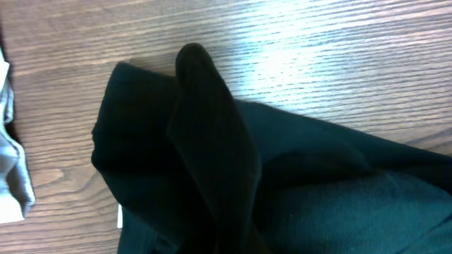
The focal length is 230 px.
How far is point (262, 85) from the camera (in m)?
0.196
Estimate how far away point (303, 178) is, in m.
0.207
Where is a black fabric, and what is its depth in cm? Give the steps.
Position in the image: (350, 197)
Edge pixels: (94, 149), (420, 150)
Size in pixels = √((420 − 94)² + (150 − 149)²) = 326 px
True size ≈ 29.4 cm
Distance = focal length × true size ÷ size in pixels = 230 × 29.4 ÷ 326 = 20.7 cm
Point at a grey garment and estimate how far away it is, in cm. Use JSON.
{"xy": [16, 189], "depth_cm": 21.0}
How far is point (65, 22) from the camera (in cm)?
18.7
